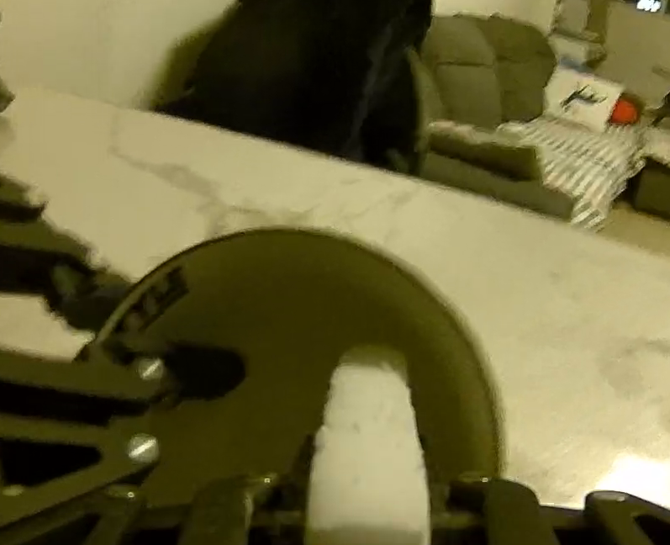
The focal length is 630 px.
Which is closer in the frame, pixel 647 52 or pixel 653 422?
pixel 653 422

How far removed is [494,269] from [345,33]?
83.9 cm

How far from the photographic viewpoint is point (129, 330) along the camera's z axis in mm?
172

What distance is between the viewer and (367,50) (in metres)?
1.132

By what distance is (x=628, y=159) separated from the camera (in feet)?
9.451

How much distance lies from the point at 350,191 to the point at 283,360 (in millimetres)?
366

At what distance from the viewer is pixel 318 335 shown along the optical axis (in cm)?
18.4

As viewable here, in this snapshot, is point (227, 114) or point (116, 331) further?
point (227, 114)

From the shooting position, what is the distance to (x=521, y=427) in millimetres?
283

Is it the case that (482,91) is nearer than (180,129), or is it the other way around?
(180,129)

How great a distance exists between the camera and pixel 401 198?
0.536 m

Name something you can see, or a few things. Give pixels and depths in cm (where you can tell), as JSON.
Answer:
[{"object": "dark coat", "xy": [328, 48], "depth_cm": 115.1}, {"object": "white sponge", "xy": [371, 452]}]

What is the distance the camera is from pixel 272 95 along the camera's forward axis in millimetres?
1197

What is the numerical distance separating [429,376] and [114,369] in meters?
0.085

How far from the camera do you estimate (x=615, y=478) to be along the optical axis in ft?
0.837

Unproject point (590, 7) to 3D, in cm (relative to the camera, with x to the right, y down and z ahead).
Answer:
(209.0, -223.8, 460.3)

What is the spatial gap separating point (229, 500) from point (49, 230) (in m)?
0.119

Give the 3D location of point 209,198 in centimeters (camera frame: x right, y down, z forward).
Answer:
(-10.0, -5.9, 49.2)
